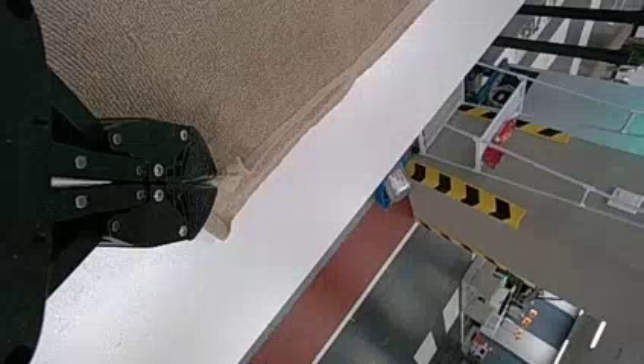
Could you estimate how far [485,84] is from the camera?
96.36 inches

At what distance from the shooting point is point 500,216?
1.942 meters

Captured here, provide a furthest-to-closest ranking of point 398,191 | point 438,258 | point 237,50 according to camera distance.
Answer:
point 438,258 → point 398,191 → point 237,50

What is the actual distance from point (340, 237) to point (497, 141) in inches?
43.61

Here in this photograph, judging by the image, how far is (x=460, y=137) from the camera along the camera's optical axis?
2281mm

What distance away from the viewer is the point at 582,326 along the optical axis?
9497 millimetres

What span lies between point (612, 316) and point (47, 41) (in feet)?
9.053

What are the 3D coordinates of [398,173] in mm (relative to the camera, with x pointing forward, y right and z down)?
(2101, 456, -44)

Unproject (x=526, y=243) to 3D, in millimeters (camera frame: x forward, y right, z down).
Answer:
(1997, 1215, 384)

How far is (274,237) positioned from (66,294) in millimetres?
170

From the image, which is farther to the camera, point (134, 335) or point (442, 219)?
point (442, 219)

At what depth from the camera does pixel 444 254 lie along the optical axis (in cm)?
434.4

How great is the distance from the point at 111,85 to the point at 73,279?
0.417 feet

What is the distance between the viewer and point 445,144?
7.506ft

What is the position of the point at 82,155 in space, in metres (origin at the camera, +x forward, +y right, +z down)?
(0.120, -0.090, -0.009)

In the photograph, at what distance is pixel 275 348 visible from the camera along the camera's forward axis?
2.106 metres

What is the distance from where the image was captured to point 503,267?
246.3 cm

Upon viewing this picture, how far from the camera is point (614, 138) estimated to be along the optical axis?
6.399 ft

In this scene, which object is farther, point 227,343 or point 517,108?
point 517,108

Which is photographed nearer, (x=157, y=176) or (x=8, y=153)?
(x=8, y=153)

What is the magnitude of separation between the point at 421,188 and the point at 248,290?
2175mm

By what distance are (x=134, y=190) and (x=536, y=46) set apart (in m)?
2.316

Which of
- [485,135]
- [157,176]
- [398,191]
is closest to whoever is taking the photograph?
[157,176]
